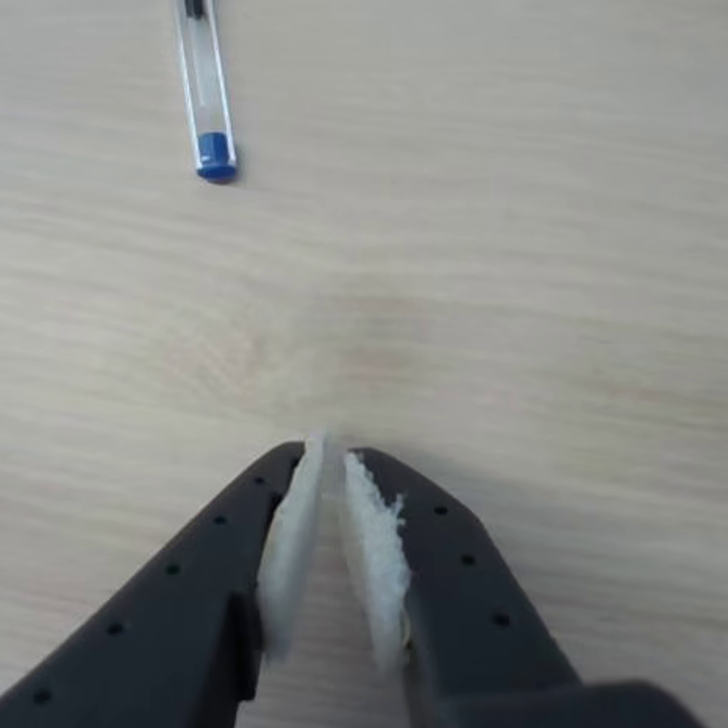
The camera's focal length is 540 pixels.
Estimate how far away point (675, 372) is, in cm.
12.7
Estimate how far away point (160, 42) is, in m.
0.144
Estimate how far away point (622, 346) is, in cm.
12.8
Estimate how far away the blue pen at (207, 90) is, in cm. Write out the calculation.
Real size ≈ 1.1 cm
Endpoints: (185, 94), (227, 88)
Apparent size = √((227 − 185)² + (94 − 88)²) = 42 px
Depth = focal length × real size ÷ apparent size = 540 × 1.1 ÷ 42 = 14.1 cm
